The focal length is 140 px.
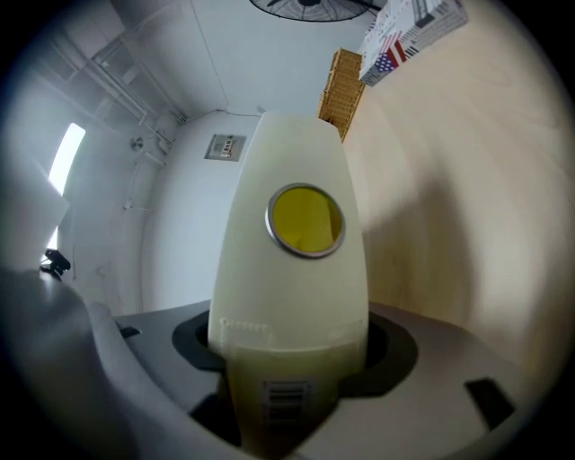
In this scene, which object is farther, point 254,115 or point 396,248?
point 254,115

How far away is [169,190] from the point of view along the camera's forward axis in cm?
163.4

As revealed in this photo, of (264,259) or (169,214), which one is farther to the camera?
(169,214)

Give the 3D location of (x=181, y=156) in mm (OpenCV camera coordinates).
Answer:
(-1715, -1160, 1669)

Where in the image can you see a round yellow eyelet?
(305,221)

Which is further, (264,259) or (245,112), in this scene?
(245,112)

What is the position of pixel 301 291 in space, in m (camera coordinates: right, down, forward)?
(0.007, 0.035, 0.072)

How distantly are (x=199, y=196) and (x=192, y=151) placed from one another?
0.81 meters

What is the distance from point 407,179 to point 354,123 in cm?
29.2

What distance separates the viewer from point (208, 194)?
166.5cm

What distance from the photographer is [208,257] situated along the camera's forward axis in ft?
5.35

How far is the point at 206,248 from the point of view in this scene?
1.63 m

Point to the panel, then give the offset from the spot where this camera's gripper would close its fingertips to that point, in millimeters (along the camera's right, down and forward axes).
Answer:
(288,305), offset (7, -10, -37)

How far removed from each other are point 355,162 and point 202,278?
6.792 ft

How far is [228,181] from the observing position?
66.35 inches

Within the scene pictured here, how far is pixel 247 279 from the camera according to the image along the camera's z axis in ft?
0.24

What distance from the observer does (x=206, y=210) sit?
1654 millimetres

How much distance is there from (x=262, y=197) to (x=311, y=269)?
0.169 ft

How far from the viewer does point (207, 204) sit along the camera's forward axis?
1.66 m
